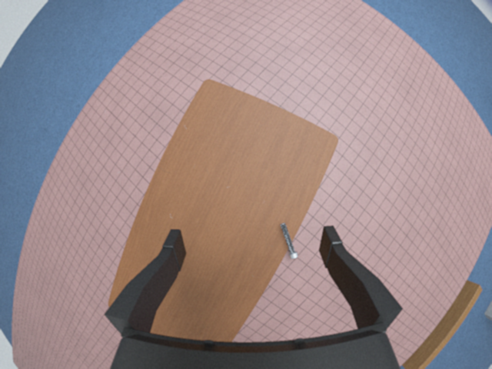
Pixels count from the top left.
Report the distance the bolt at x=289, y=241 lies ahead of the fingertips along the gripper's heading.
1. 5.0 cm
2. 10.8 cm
2. 10.8 cm
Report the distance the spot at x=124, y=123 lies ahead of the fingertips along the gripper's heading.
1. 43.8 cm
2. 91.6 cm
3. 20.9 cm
3. 20.9 cm
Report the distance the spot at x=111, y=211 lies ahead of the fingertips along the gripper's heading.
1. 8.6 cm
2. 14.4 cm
2. 14.4 cm
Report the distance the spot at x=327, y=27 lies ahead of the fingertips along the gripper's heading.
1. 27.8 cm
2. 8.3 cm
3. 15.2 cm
1. 27.8 cm
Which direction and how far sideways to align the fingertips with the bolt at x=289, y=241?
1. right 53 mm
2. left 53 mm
1. right 53 mm
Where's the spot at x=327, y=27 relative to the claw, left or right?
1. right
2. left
1. right
